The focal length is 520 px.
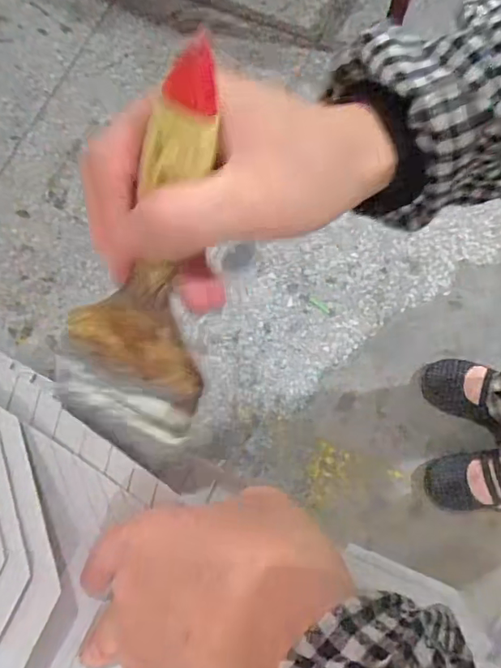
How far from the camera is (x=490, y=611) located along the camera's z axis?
965 millimetres

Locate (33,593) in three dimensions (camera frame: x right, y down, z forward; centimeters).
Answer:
(-10.2, 12.2, 24.3)

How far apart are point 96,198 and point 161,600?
0.483ft

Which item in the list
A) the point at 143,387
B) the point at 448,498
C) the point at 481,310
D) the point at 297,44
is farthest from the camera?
the point at 297,44

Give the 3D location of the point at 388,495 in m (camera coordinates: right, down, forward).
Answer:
(0.260, 0.304, 0.970)

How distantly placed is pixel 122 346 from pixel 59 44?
1.247 m

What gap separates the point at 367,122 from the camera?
210mm

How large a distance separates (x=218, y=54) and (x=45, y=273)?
637 mm

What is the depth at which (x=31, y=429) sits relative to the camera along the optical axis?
0.259 m

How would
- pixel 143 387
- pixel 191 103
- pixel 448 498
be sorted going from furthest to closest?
pixel 448 498 > pixel 143 387 > pixel 191 103

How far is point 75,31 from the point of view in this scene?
3.989 feet

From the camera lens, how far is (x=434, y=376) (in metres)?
1.008

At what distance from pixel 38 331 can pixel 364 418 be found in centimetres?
67.1

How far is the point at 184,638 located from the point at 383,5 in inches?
55.46

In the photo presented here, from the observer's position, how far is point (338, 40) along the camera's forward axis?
1.225 metres

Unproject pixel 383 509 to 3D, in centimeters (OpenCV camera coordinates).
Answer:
(24.9, 32.7, 96.1)

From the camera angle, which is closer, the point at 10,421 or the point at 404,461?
the point at 10,421

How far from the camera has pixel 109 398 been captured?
25.8 cm

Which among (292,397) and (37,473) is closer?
(37,473)

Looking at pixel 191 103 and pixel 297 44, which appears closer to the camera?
pixel 191 103

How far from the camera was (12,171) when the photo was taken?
111.1 cm

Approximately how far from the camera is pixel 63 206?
1.106 metres
